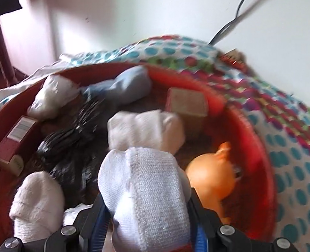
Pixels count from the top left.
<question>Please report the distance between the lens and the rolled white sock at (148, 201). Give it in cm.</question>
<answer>About 8.9 cm</answer>
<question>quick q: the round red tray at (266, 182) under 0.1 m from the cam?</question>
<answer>No</answer>
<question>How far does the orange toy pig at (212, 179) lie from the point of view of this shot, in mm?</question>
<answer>About 153 mm</answer>
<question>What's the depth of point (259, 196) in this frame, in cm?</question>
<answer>About 17.1 cm</answer>
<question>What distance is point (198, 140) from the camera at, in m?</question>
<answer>About 0.246 m</answer>
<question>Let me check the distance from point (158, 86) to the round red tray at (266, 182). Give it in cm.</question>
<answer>About 20.4 cm</answer>
